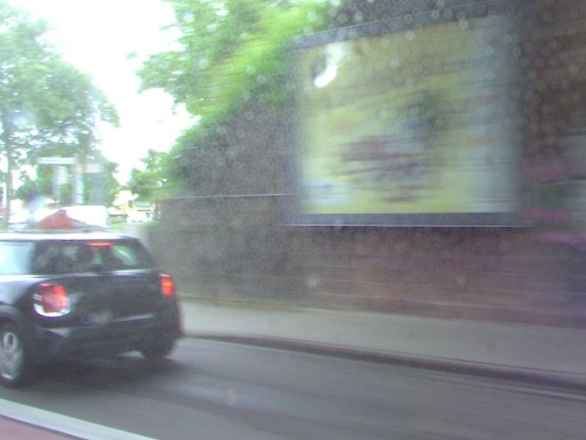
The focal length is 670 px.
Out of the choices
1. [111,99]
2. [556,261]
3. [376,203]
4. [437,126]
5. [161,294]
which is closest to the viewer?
[161,294]

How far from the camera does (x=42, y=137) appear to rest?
4597 cm

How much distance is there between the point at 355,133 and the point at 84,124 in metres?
36.3

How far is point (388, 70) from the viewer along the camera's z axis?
9.43 meters

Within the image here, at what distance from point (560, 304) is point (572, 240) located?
31.5 inches

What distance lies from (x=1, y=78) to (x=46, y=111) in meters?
3.34

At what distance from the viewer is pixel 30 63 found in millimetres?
40405

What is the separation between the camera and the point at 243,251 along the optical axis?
11.8 m

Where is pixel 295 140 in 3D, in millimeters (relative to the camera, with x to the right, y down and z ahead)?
(69, -1180, 10585)

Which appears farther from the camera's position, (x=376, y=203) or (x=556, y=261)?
(x=376, y=203)

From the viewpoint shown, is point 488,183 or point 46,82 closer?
point 488,183

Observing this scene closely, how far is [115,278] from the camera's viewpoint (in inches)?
268

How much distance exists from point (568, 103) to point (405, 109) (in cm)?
231

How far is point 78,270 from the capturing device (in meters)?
6.74

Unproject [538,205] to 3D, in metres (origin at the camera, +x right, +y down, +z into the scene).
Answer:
(3.12, -0.18, 8.19)

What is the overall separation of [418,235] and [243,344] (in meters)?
2.75

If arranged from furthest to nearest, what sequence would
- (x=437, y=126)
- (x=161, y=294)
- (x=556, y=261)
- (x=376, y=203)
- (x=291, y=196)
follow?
1. (x=291, y=196)
2. (x=376, y=203)
3. (x=437, y=126)
4. (x=556, y=261)
5. (x=161, y=294)

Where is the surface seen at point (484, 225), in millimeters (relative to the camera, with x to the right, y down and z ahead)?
(2443, 70, 8347)

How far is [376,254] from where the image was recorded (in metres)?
9.89

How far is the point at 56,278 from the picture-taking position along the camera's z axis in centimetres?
669

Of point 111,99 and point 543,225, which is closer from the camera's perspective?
point 543,225

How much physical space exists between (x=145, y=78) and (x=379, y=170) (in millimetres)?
19170

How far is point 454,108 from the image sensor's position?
8697mm
